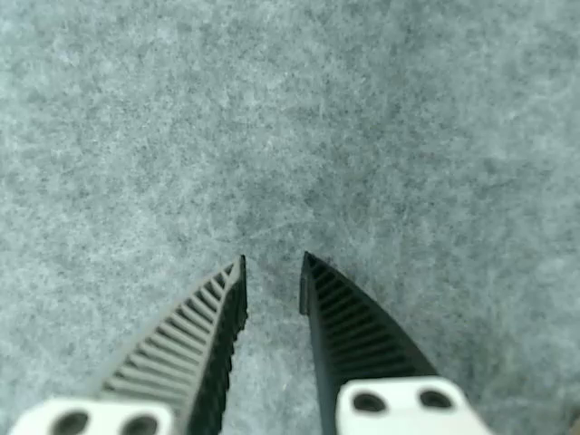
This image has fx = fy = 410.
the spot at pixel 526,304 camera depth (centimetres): 13.1
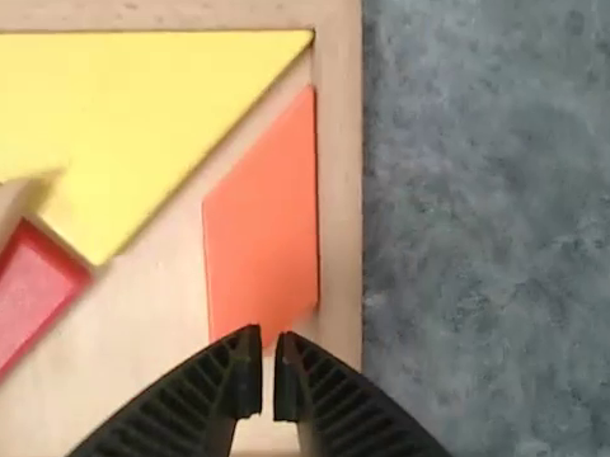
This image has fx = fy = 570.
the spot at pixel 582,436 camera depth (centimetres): 14.7
